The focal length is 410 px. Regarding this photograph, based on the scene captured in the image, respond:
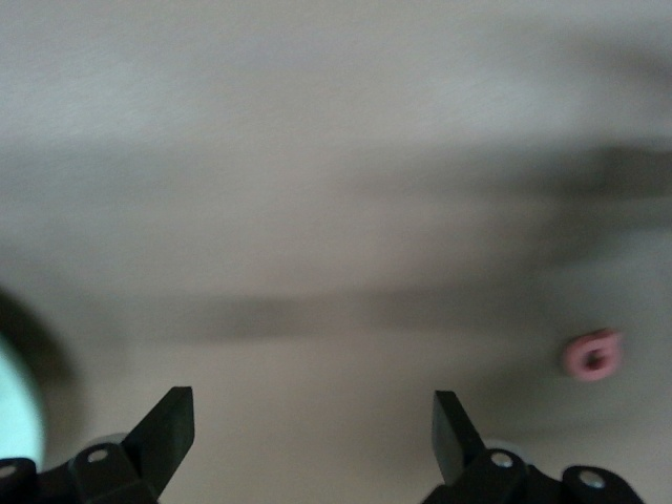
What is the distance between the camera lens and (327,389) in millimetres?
278

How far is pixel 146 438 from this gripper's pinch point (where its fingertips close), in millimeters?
67

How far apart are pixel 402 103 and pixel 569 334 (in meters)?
0.20

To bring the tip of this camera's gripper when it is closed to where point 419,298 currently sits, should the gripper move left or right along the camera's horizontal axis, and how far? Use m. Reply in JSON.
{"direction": "right", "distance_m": 0.063}

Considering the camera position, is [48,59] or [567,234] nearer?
[48,59]

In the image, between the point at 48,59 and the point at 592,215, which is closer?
the point at 48,59

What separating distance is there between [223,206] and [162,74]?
7.7cm

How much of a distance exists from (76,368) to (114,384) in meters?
0.03

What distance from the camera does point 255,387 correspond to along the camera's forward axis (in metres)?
0.27

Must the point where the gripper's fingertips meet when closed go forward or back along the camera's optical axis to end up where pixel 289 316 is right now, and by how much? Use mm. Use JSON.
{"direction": "forward", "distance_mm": 97}

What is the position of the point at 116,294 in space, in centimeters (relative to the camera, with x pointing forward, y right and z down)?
(24.9, -13.7, 2.3)

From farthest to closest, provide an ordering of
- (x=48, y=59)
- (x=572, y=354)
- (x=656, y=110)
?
(x=572, y=354), (x=656, y=110), (x=48, y=59)

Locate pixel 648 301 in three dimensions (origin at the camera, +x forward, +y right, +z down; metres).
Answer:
(0.280, 0.215, 0.031)

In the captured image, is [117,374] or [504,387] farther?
[504,387]

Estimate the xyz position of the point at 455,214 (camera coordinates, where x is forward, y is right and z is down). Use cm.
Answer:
(25.2, 7.2, -2.6)

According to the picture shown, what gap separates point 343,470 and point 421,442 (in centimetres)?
6.1

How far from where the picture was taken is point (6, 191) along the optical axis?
0.23m

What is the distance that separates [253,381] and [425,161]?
0.591ft

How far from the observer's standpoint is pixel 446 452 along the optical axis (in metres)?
0.13

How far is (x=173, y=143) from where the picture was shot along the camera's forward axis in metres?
0.23

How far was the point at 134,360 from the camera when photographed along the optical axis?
0.26 meters

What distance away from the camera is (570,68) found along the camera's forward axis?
9.20 inches

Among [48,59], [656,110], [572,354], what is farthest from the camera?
[572,354]

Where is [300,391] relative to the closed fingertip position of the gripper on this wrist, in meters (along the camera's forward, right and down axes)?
(0.113, -0.016, 0.029)

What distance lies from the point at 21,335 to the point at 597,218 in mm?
372

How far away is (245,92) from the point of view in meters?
0.22

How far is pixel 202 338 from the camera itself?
0.856 feet
